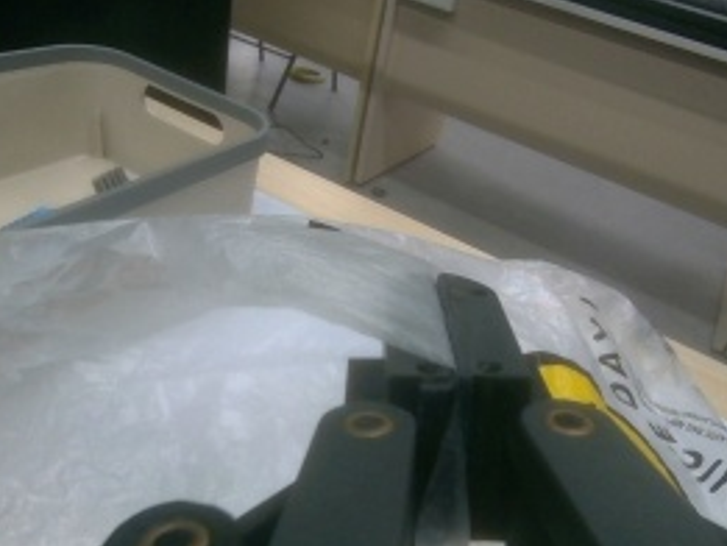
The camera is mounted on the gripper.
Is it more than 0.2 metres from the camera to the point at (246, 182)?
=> yes
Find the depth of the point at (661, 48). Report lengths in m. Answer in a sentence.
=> I'd estimate 1.367 metres.
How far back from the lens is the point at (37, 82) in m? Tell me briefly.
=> Roughly 0.449 metres from the viewpoint.
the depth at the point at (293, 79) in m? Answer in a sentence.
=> The camera is 2.636 metres from the point at (293, 79).
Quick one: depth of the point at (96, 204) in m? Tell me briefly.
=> About 0.301 metres.
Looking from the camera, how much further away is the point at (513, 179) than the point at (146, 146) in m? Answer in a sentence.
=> That's about 1.778 metres.
